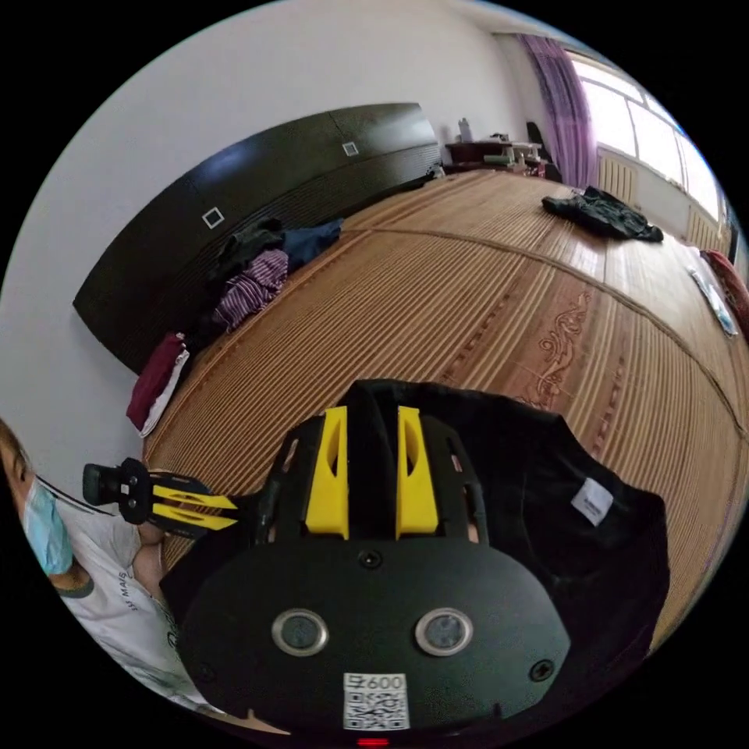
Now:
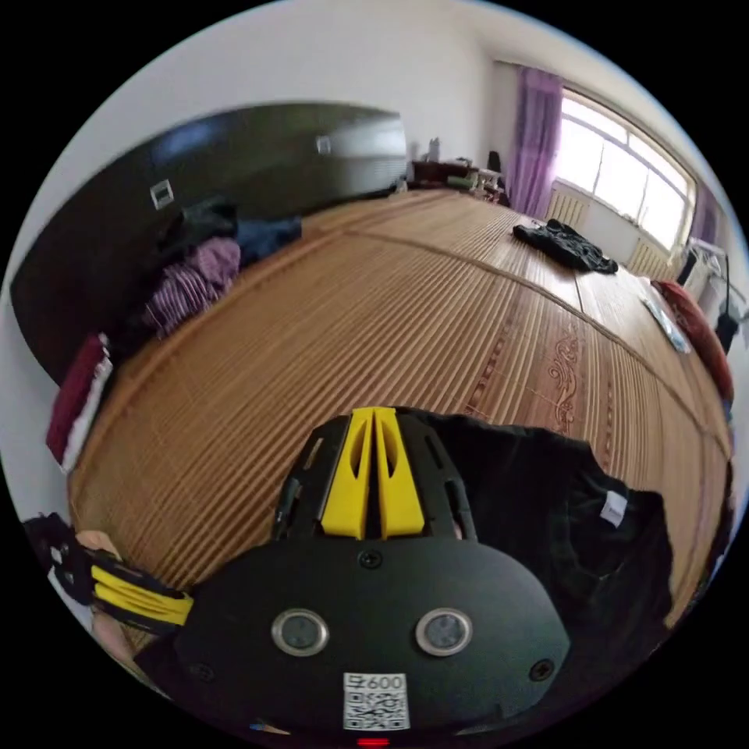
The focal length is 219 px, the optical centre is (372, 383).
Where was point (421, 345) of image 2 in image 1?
[415, 324]
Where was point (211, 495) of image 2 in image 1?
[254, 435]
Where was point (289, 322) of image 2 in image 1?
[320, 314]
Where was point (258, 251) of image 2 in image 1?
[303, 257]
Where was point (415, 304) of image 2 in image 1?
[419, 289]
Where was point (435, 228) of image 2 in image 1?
[459, 213]
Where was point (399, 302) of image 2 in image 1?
[406, 289]
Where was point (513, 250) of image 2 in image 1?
[537, 224]
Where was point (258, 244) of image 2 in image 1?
[303, 250]
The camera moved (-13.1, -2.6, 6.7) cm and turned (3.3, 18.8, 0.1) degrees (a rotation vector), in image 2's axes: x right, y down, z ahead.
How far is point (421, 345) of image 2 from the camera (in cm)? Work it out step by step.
Match in image 1: (415, 324)
Lens distortion: small
Corrected for the turn = (415, 324) rotated by (-3.3, -18.8, -0.1) degrees = (342, 338)
Disparity in x = 342 - 421 = -79 px
Pixels from centre = 342 - 372 = -30 px
Depth = (focal length * move right - pixels from centre * move ahead) / disparity = (219 * (-13.1) - (-30) * 6.7) / (-79) = (-2868.9 - (-201)) / (-79) = -2667.9 / (-79) = 33.8 cm
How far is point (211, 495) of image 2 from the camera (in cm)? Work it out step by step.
Match in image 1: (254, 435)
Lens distortion: too large to triangulate
Depth: about 22.2 cm
